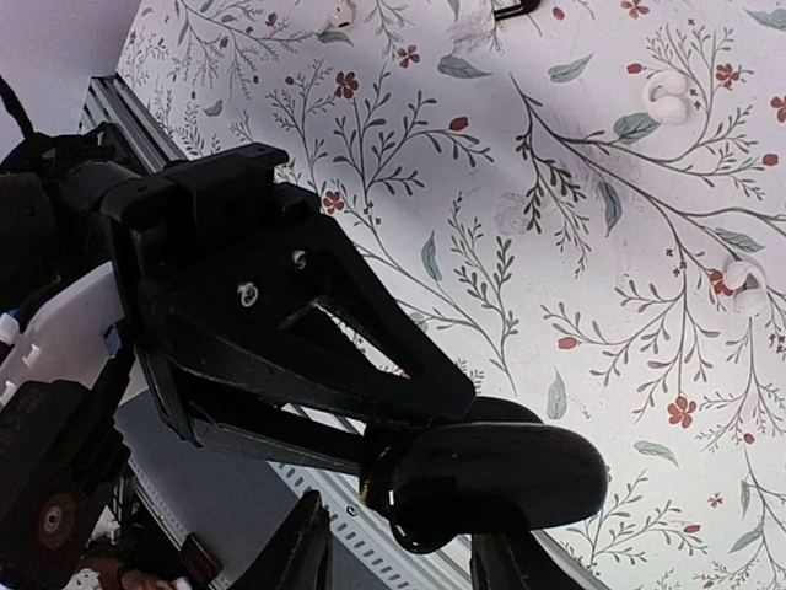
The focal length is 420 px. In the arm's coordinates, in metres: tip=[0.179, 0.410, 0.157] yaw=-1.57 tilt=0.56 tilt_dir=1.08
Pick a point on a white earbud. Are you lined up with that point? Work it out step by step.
White earbud: at (665, 89)
Spot straight below the gripper: (400, 507)
Error right in the image: about 0.072 m
Error up in the image: about 0.132 m
Image right, in the arm's axes = (cos(yaw), sin(yaw)) = (cos(-1.57), sin(-1.57)) = (0.001, -1.000)
Image up, in the arm's axes = (-sin(yaw), cos(yaw)) = (1.000, 0.001)
Move = error right * image right + error up * image up = 0.072 * (0.001, -1.000) + 0.132 * (1.000, 0.001) = (0.132, -0.072) m
New position = tip + move = (0.179, 0.410) + (0.132, -0.072) = (0.311, 0.338) m
Distance to move = sqrt(0.132^2 + (-0.072)^2) = 0.150 m
Lined up (within 0.02 m)? 0.150 >= 0.02, so no
